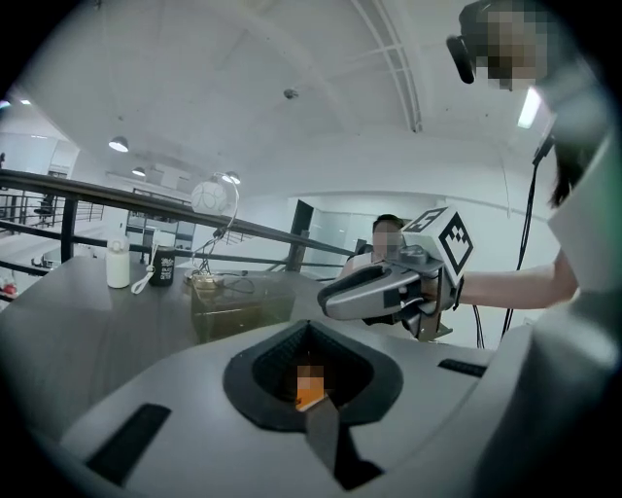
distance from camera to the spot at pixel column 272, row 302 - 30 centimetres
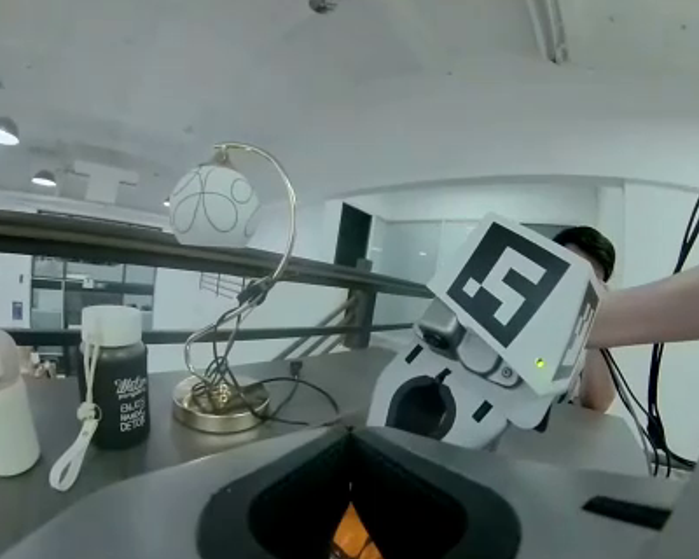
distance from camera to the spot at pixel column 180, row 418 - 30 centimetres
